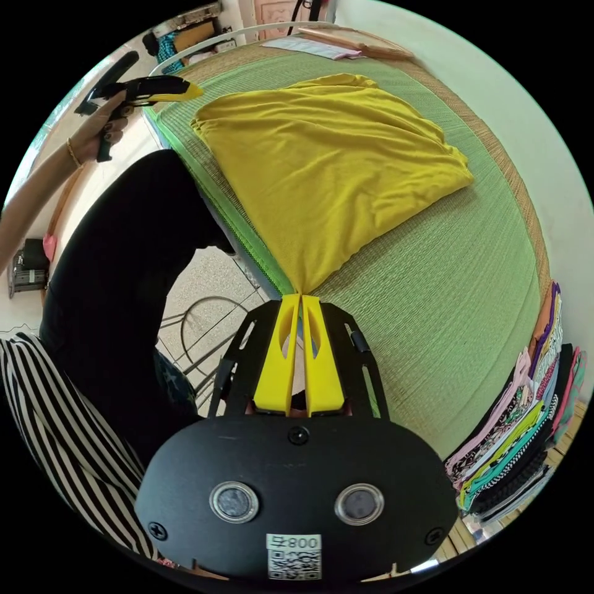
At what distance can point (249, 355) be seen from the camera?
0.076 m

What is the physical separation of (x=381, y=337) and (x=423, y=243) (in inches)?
6.04

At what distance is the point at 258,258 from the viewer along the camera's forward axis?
204 millimetres

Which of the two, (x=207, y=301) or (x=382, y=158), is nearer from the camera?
(x=382, y=158)

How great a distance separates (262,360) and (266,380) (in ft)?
0.035

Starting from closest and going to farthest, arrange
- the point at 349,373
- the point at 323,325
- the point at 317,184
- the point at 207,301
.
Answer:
the point at 349,373
the point at 323,325
the point at 317,184
the point at 207,301

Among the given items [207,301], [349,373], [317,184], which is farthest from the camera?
[207,301]

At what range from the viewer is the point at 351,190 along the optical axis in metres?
0.187

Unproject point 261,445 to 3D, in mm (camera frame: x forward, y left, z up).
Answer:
(41, 12, -43)

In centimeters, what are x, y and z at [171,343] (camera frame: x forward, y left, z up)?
(83.2, 75.0, -23.5)

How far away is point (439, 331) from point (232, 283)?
79.5cm

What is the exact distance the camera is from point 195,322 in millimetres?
820

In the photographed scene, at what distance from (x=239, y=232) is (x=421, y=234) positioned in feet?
0.848

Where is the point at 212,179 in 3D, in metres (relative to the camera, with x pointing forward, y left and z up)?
(0.190, 0.124, 0.174)

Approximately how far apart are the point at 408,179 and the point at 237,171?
0.808 feet

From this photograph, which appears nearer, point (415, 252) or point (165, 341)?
point (415, 252)

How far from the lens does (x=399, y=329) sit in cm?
21.4

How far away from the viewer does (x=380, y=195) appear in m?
0.193

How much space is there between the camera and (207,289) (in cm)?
79.2

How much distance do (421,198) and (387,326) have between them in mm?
202

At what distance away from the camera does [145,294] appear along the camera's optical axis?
194mm

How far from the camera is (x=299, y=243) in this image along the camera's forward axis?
0.606 ft

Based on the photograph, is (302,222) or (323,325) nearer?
(323,325)
